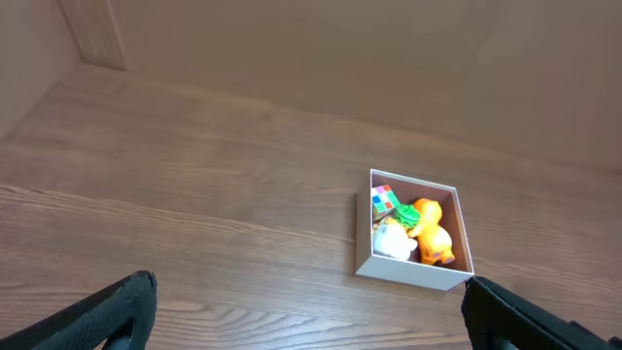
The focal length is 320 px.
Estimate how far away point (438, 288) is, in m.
0.60
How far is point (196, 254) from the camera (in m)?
0.56
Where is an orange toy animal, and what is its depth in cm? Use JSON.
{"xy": [434, 239], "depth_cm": 60.2}
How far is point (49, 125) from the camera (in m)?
0.65
